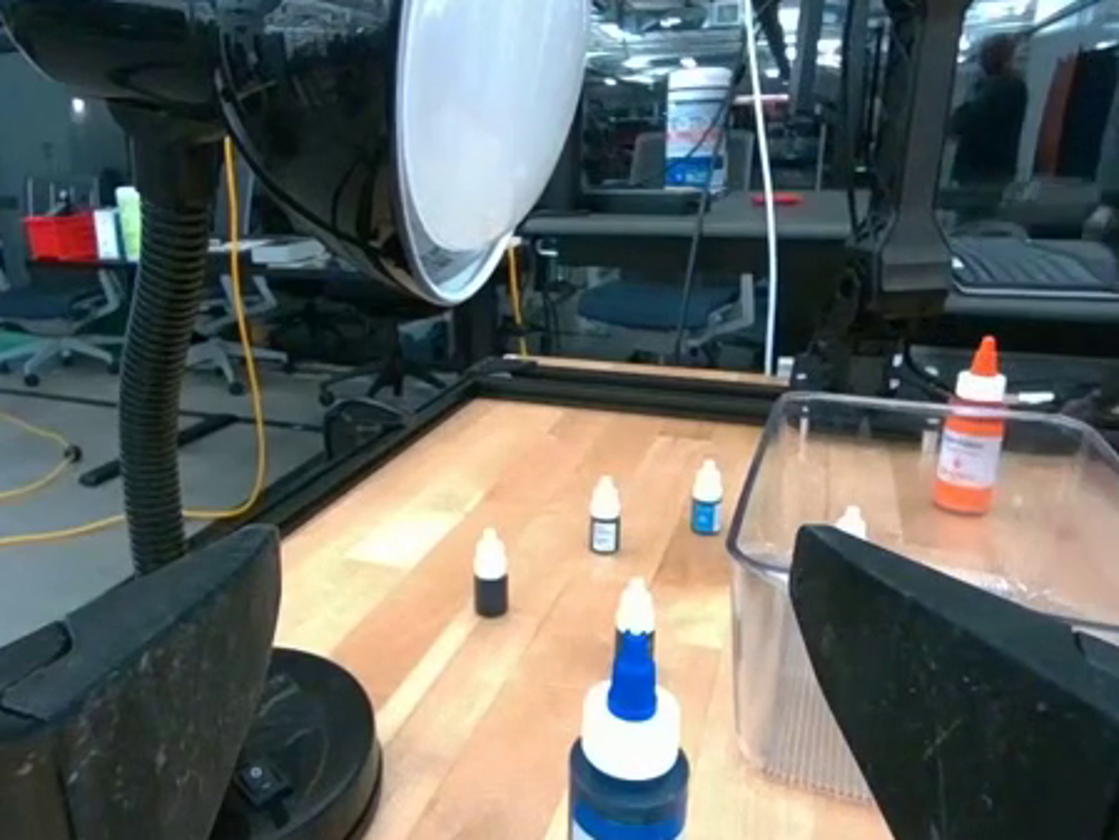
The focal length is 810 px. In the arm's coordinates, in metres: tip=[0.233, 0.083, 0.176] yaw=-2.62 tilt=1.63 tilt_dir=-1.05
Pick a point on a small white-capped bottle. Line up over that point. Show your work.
Small white-capped bottle: pixel (604, 499)
Where the gripper would land: below the image
Offset right in the image ≈ 0.073 m
Offset up in the image ≈ 0.382 m
Image right, in the arm's axes = (cos(yaw), sin(yaw)) = (cos(-2.62), sin(-2.62)) = (-0.867, -0.498)
Image up, in the arm's axes = (-sin(yaw), cos(yaw)) = (0.498, -0.867)
Move = offset right × image right + offset up × image up = 0.073 × (-0.867, -0.498) + 0.382 × (0.498, -0.867) = (0.127, -0.368) m
Goal = tip + move = (0.233, 0.083) + (0.127, -0.368) = (0.360, -0.285) m
Distance to move = √(0.127² + (-0.368)²) = 0.389 m
Already lined up (within 0.02 m)? 0.389 ≥ 0.02, so no
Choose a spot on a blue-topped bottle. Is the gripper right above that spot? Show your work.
Blue-topped bottle: pixel (626, 758)
Where the gripper would land: below the image
Offset right in the image ≈ 0.031 m
Offset up in the image ≈ 0.082 m
Image right, in the arm's axes = (cos(yaw), sin(yaw)) = (cos(-2.62), sin(-2.62)) = (-0.867, -0.498)
Image up, in the arm's axes = (-sin(yaw), cos(yaw)) = (0.498, -0.867)
Move = offset right × image right + offset up × image up = 0.031 × (-0.867, -0.498) + 0.082 × (0.498, -0.867) = (0.014, -0.087) m
Goal = tip + move = (0.233, 0.083) + (0.014, -0.087) = (0.247, -0.004) m
Distance to move = √(0.014² + (-0.087)²) = 0.088 m
Lined up (within 0.02 m)? 0.088 ≥ 0.02, so no
